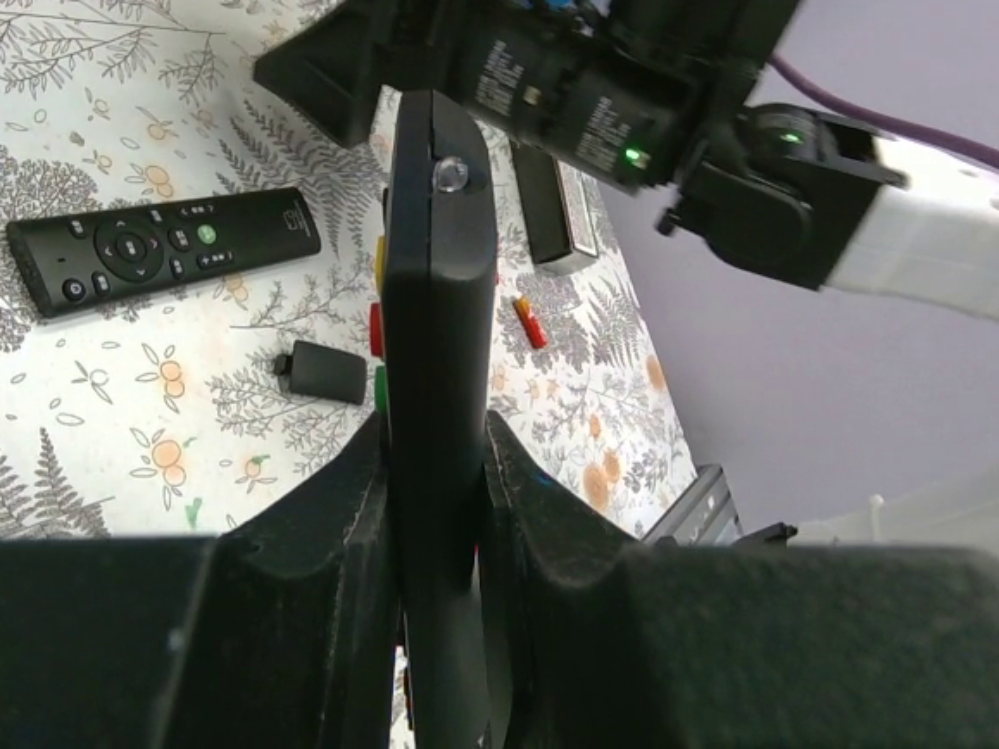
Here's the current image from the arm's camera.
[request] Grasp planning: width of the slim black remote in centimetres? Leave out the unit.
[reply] 3.8
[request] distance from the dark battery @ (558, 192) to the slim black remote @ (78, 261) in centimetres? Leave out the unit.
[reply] 40.9
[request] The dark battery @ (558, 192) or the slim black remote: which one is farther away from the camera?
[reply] dark battery
